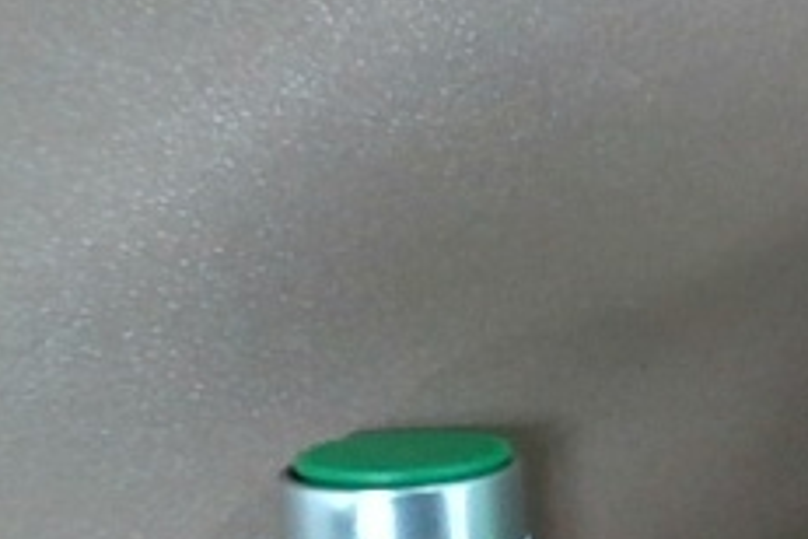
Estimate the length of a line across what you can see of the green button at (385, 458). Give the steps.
Physical size ≈ 2.4 cm
Edge pixels: (299, 458), (512, 458)
Size in pixels = 512 - 299 = 213 px
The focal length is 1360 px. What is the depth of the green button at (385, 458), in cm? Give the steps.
Depth = focal length * physical size / size in pixels = 1360 * 2.4 / 213 = 15.3 cm
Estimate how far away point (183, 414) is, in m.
0.163
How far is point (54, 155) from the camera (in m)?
0.161
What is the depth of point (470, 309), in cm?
16.3
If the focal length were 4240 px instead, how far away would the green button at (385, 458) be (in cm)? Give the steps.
Depth = focal length * physical size / size in pixels = 4240 * 2.4 / 213 = 47.8 cm
